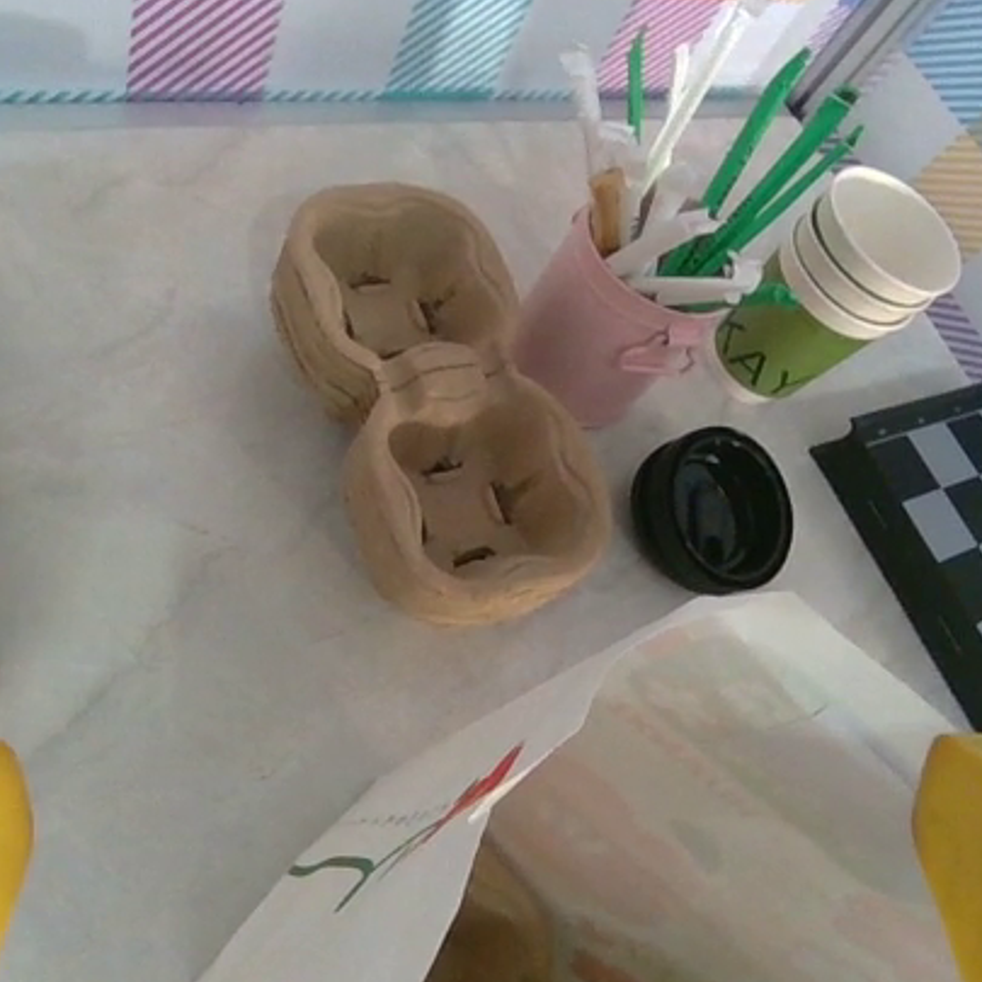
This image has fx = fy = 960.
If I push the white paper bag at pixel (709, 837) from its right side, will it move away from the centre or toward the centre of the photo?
toward the centre
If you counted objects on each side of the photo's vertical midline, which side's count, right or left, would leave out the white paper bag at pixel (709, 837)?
left
